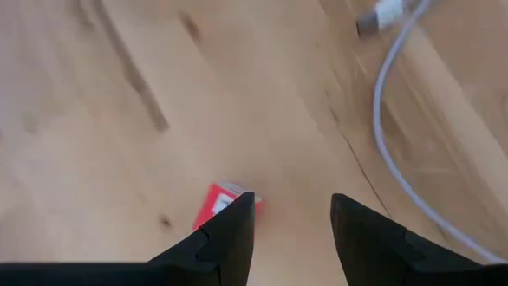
The straight-line distance between the gripper tips and the single red USB charger at 218,201 is 8 cm.
